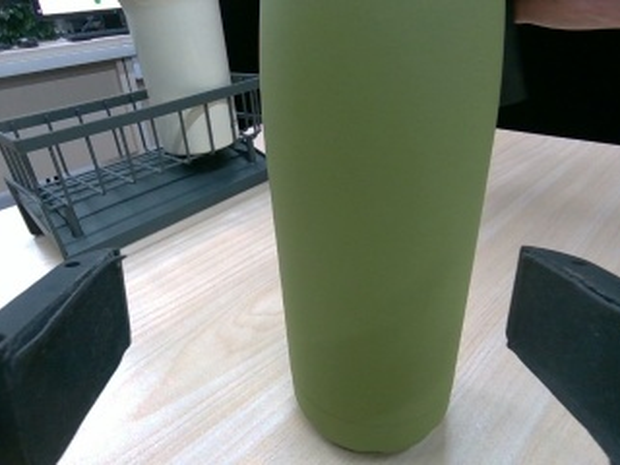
point (413, 154) depth: 11 cm
point (386, 345) camera depth: 14 cm
range to point (24, 186): 31 cm
nearer of point (101, 68) and point (601, 402): Point (601, 402)
depth separation point (460, 210) to point (152, 417): 7 cm
